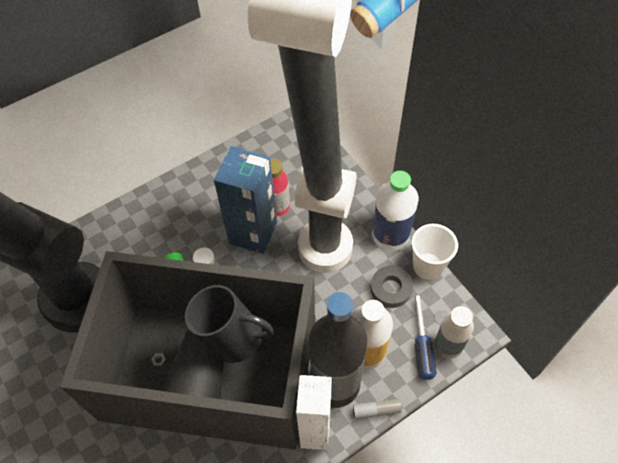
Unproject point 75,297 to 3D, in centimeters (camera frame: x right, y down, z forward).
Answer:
(-35.7, 10.1, 105.3)

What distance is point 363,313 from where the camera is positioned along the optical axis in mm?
936

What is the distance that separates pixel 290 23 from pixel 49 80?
1.886 metres

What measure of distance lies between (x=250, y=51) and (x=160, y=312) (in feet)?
4.682

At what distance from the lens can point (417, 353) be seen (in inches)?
41.48

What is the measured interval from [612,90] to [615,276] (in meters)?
0.379

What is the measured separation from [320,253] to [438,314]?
0.215 meters

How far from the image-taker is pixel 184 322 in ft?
3.611

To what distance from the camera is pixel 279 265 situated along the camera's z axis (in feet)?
3.783

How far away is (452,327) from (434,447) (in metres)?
0.784

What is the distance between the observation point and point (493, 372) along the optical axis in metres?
1.754

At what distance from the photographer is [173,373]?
3.227ft

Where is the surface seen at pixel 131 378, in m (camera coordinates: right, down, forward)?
(-0.274, 0.226, 1.057)

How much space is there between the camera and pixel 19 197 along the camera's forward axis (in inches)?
80.63

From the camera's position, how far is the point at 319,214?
1.017 metres

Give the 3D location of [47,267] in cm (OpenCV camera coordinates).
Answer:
(-35.0, 4.9, 92.1)

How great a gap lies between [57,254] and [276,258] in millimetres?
366

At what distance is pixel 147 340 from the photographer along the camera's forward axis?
108.7cm
